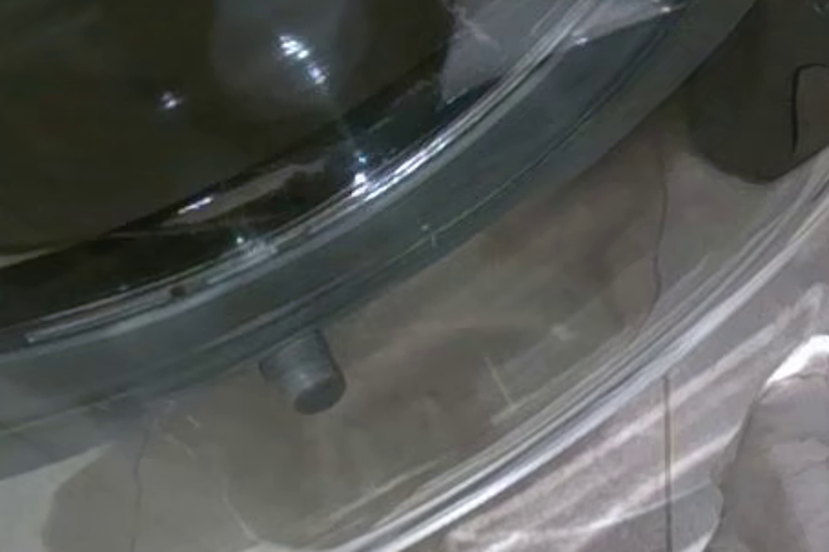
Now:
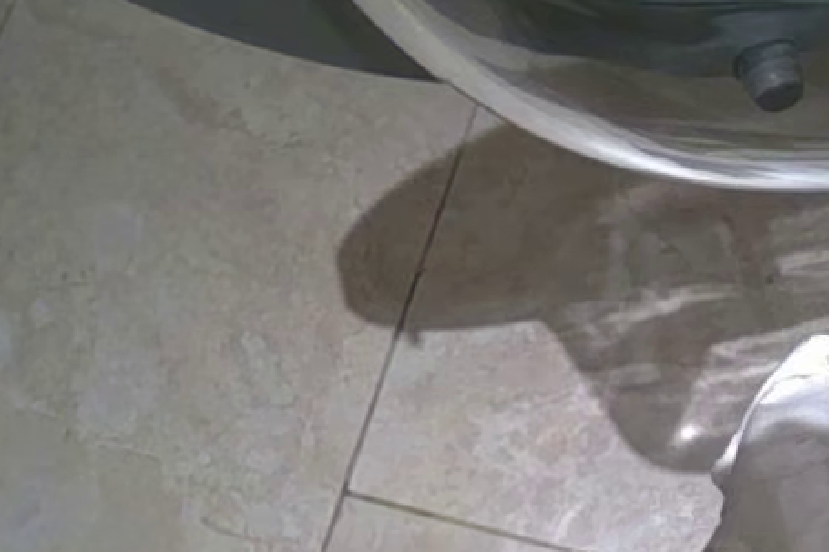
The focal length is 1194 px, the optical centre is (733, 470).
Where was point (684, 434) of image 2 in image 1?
out of view
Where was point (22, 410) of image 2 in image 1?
out of view
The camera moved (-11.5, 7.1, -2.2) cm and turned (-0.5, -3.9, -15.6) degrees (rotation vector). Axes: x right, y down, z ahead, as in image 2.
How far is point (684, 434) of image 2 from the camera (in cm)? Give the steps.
In image 1: out of view, so can't triangulate
Depth ≈ 76.1 cm
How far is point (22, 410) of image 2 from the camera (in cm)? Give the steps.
In image 1: out of view, so can't triangulate
Depth ≈ 76.9 cm
